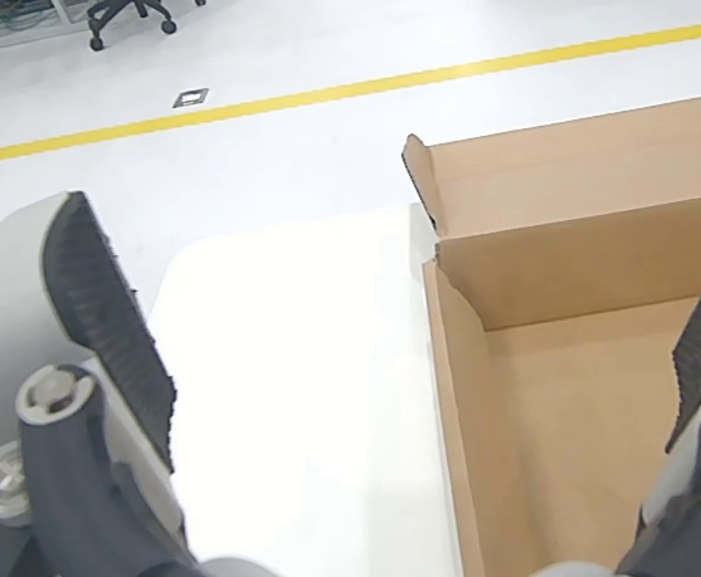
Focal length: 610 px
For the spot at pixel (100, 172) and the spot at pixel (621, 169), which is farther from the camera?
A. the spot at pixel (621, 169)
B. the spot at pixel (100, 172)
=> B.
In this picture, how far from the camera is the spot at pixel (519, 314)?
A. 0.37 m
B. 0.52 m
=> A.
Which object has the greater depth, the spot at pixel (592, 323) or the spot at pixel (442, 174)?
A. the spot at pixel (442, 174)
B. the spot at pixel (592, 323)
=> A.
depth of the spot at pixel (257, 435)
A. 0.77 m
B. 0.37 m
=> B.
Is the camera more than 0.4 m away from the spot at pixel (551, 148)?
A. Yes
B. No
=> A.
